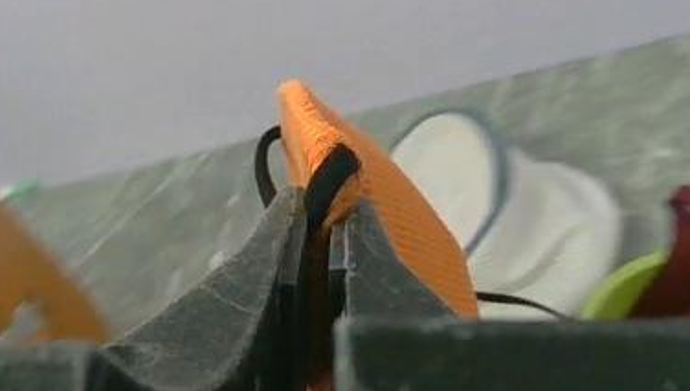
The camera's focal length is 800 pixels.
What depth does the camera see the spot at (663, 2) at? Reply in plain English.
Depth: 678 millimetres.
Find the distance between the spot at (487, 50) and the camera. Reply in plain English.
It's 738 millimetres away.
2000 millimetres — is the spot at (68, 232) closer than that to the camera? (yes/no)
Yes.
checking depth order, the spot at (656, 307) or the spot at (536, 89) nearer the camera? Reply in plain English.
The spot at (656, 307) is closest.
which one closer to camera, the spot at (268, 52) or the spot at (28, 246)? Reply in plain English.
The spot at (28, 246).
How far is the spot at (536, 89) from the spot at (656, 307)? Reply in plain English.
Straight line: 322 millimetres.
